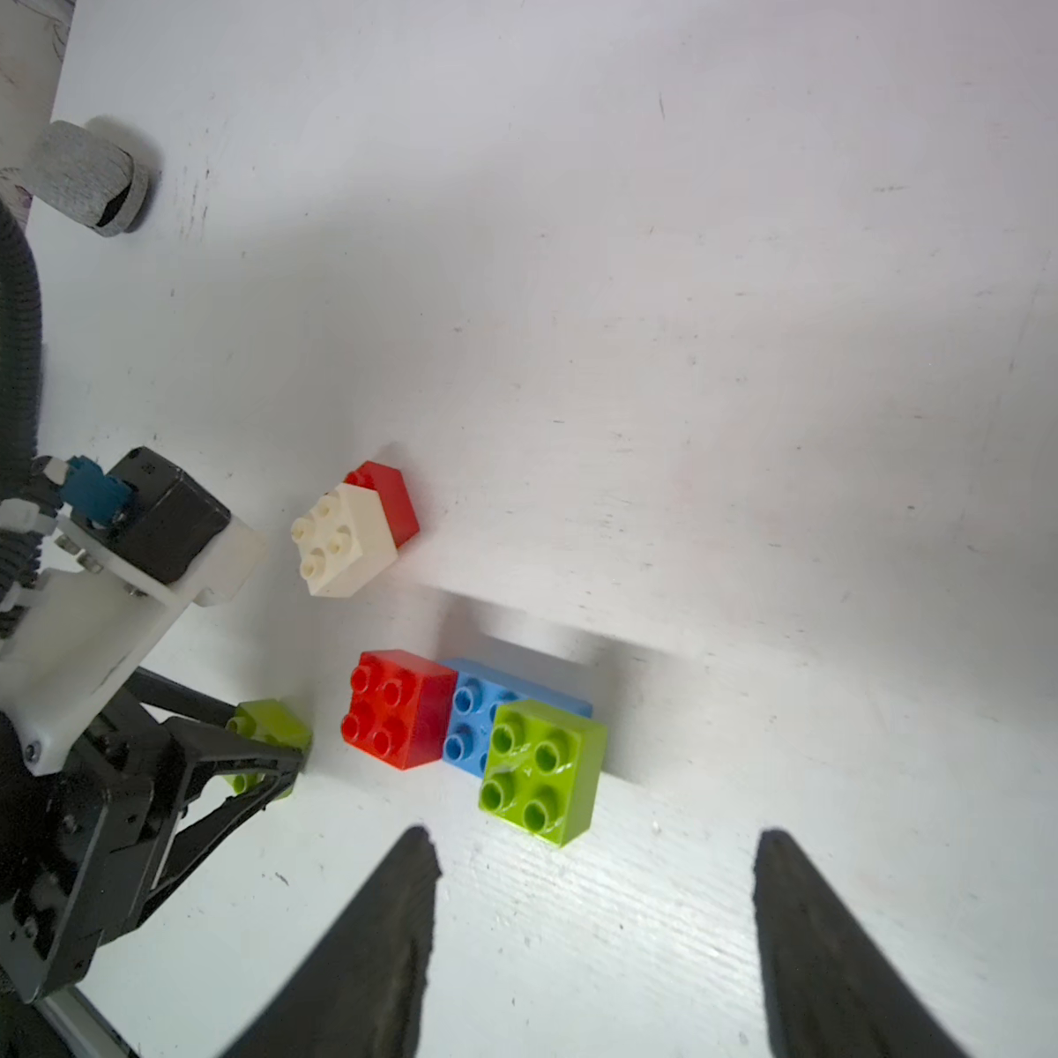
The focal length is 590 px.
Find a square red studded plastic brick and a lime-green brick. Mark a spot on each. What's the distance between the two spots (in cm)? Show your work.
Square red studded plastic brick: pixel (394, 725), depth ≈ 20.5 cm
Lime-green brick: pixel (547, 743), depth ≈ 18.0 cm
Offset across the image ≈ 5.4 cm
Depth offset = 20.5 - 18.0 = 2.5 cm
Distance = √(offset across the image² + depth offset²) = √(5.4² + 2.5²) = 6.0 cm
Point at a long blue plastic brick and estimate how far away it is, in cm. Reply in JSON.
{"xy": [488, 685], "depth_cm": 21.4}
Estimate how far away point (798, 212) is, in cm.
20.5
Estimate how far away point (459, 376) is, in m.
0.26
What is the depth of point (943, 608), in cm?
17.0
